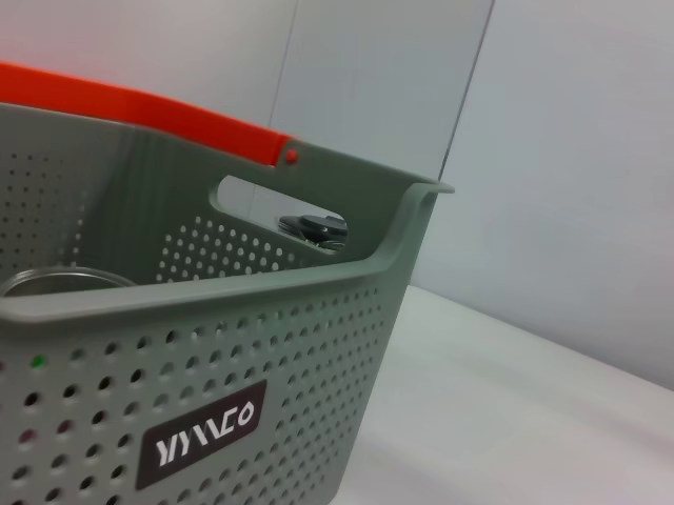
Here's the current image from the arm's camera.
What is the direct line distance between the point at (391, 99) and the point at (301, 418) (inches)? 21
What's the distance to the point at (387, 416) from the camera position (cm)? 51
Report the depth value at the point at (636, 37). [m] 0.78
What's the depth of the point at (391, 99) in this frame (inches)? 29
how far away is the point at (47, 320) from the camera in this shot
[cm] 15
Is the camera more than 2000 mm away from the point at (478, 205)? no
